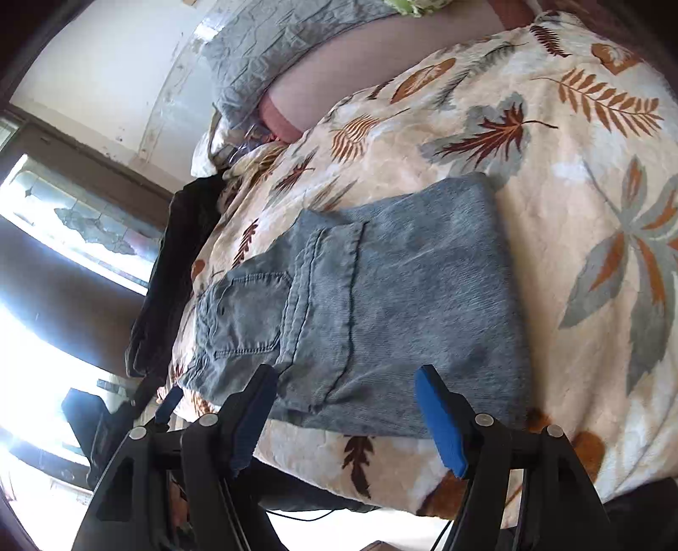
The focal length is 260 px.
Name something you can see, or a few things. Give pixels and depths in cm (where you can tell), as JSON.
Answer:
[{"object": "leaf-print blanket", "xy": [572, 148]}, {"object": "back pocket", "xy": [248, 314], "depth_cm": 29.1}, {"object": "folded pants", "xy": [382, 297], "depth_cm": 18.8}, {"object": "bright window", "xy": [64, 237]}]

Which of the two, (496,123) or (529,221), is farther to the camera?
(496,123)

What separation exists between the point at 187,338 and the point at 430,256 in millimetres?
543

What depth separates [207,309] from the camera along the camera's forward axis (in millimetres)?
380

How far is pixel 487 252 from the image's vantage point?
148mm

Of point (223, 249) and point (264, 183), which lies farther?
point (264, 183)

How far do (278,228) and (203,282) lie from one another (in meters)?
0.291

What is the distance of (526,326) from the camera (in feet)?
0.400

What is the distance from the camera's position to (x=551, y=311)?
11.4 cm

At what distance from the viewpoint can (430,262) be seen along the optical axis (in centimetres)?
17.1

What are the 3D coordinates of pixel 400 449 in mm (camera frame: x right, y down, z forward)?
(38, 100, 149)

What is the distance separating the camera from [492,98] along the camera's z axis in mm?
197

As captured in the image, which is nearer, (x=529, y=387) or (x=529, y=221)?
(x=529, y=387)

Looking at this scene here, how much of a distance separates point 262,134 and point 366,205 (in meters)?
0.645

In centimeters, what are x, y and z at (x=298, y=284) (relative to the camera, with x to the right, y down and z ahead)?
(-4.6, -1.5, 26.5)

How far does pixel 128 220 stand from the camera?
0.953m

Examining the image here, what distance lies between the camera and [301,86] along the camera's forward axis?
49.7 centimetres

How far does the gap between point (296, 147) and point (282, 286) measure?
0.453m
